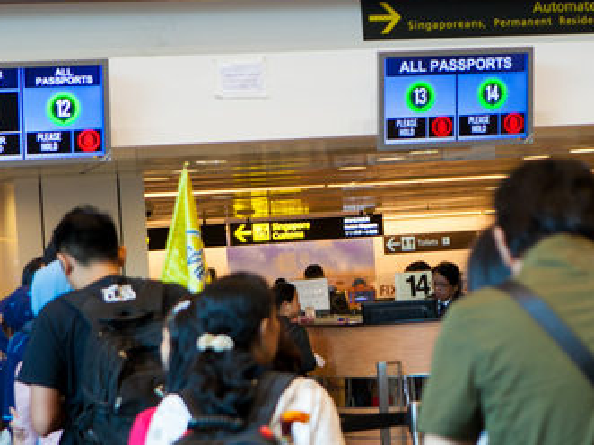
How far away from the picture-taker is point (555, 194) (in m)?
2.62

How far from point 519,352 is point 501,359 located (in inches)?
1.3

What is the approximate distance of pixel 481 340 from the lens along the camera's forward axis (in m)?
2.50

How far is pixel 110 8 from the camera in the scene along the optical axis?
27.2 ft

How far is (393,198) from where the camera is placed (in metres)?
18.1

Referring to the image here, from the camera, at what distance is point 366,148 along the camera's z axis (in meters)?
9.23

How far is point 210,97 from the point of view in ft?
27.0

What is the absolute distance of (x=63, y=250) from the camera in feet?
14.3

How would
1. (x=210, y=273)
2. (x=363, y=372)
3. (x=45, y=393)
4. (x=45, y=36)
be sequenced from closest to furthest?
(x=45, y=393) < (x=45, y=36) < (x=363, y=372) < (x=210, y=273)

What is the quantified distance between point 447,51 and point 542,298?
5.84 m

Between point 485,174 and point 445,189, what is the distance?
2.26 metres

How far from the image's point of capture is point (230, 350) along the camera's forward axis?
3.17m

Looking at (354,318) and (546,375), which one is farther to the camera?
(354,318)

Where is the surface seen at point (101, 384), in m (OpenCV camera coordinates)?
(-0.53, 0.44, 4.03)

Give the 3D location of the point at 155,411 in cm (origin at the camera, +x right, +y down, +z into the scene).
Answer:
(-32, 43, 335)

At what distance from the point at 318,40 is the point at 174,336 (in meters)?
5.31

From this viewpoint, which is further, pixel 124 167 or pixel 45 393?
pixel 124 167

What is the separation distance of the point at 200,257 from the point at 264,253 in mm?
13676

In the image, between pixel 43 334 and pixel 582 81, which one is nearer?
pixel 43 334

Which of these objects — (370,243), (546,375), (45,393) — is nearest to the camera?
(546,375)

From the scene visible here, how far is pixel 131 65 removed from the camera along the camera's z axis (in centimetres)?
821

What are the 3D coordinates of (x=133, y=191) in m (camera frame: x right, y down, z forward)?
(-1.05, -0.20, 9.55)

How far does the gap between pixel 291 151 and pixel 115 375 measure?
17.3 feet
